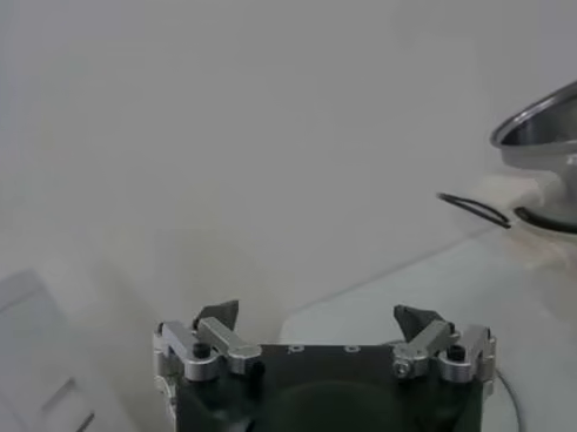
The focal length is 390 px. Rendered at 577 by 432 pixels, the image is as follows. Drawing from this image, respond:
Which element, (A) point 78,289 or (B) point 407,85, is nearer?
(B) point 407,85

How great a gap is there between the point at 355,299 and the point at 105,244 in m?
0.459

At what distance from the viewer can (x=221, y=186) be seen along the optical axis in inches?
26.73

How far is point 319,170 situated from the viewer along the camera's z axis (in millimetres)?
672

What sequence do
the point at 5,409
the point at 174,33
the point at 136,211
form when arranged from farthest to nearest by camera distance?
the point at 136,211
the point at 174,33
the point at 5,409

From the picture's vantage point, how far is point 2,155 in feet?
2.194

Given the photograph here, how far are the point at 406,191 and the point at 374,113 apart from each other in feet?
0.486

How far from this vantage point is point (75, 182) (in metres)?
0.678

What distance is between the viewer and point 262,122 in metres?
0.655

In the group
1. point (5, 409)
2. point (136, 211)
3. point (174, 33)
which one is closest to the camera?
point (5, 409)

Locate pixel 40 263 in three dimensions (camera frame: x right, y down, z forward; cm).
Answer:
(-45.2, 8.7, 70.9)

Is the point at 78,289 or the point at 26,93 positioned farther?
the point at 78,289

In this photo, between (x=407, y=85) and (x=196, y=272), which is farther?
(x=196, y=272)

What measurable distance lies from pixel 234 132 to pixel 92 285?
38.9cm

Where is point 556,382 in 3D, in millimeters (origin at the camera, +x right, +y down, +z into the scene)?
(253, 157, 355)

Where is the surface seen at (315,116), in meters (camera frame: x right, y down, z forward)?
(0.046, -0.167, 0.652)

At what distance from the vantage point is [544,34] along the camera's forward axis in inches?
23.96

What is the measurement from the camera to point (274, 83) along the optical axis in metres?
0.641

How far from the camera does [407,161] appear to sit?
26.23 inches

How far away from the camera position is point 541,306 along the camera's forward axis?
462mm

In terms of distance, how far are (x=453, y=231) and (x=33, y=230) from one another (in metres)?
0.756

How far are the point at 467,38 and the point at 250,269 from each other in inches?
21.05

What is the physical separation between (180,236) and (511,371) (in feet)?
1.769
